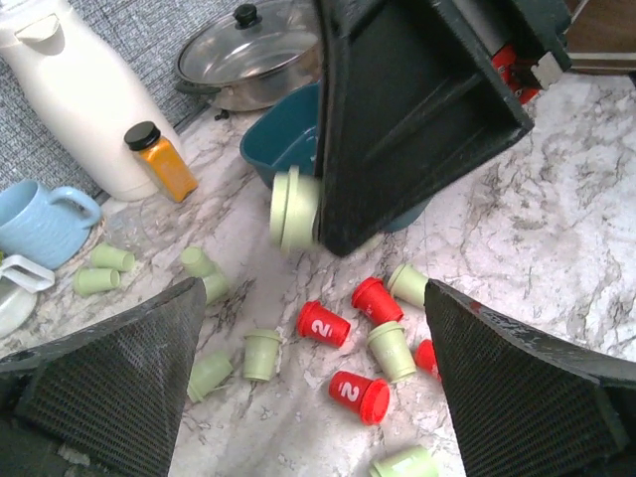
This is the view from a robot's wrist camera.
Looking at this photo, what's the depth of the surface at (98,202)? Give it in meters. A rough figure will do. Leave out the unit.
0.61

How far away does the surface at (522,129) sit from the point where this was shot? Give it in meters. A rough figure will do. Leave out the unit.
0.12

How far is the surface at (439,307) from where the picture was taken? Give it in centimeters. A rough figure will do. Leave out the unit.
13

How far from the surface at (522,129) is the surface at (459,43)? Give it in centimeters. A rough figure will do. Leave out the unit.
3

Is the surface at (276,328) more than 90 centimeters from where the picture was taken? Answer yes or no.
no

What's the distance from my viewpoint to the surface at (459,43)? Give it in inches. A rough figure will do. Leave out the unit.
4

